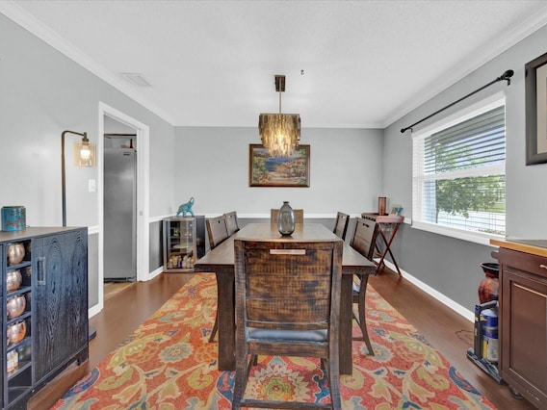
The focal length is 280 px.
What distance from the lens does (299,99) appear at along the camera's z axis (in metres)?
3.76

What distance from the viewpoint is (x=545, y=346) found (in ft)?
4.50

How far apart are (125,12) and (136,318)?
2637 millimetres

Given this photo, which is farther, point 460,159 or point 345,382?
point 460,159

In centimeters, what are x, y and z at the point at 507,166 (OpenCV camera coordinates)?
(195, -32, 226)

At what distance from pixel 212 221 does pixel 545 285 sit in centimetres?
215

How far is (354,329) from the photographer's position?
252 centimetres

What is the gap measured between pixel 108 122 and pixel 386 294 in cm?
484

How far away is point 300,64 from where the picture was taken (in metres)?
2.76

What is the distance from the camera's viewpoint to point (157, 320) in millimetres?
2744

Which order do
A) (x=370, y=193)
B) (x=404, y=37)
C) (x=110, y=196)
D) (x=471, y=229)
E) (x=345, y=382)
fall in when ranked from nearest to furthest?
(x=345, y=382)
(x=404, y=37)
(x=471, y=229)
(x=110, y=196)
(x=370, y=193)

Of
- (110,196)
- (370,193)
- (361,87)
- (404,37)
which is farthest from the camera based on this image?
(370,193)

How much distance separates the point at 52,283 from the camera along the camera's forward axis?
1.81m

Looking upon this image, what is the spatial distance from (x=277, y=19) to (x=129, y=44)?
4.40 ft

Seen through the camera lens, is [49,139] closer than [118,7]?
No

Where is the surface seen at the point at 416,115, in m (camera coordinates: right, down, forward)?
(1.98, -1.24, 3.81)

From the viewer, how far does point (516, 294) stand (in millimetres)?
1564

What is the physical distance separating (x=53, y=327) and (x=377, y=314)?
2.65 m

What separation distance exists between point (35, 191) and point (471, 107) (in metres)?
3.88

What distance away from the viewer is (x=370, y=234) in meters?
2.01

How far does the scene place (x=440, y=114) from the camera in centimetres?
322

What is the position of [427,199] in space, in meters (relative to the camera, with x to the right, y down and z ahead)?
(2.06, -0.07, 3.67)

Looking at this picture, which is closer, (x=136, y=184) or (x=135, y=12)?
(x=135, y=12)
